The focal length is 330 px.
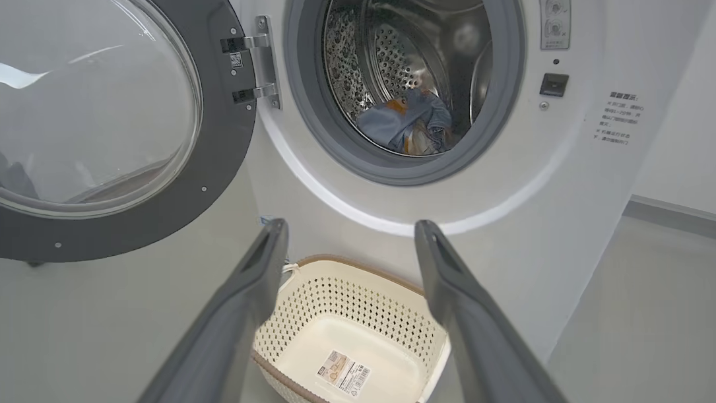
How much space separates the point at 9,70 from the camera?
279mm

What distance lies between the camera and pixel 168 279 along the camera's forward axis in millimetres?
734

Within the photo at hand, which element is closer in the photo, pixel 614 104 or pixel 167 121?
pixel 614 104

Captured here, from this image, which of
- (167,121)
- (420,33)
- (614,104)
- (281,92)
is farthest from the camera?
(420,33)

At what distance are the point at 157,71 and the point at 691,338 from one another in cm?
95.8

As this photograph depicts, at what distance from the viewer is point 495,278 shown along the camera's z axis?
0.45 meters

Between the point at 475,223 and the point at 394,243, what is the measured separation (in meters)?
0.13

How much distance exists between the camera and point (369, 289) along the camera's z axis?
575 mm

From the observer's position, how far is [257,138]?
1.826 feet

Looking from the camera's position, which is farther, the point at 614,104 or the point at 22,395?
the point at 22,395

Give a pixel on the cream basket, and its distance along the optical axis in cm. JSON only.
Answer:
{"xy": [350, 351], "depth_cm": 58.2}

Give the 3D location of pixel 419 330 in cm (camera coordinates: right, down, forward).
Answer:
(9.9, 21.1, 54.0)

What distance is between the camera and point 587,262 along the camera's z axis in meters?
0.37

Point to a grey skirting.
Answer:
(696, 216)

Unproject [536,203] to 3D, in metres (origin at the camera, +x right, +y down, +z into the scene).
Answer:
(0.196, 0.002, 0.369)

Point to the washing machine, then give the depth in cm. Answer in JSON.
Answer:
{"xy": [551, 213], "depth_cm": 36.6}

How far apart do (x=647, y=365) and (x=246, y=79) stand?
80.0 centimetres

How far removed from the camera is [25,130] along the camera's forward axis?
30.5cm

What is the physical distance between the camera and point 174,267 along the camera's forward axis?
0.77m

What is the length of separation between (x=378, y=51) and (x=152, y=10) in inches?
20.22
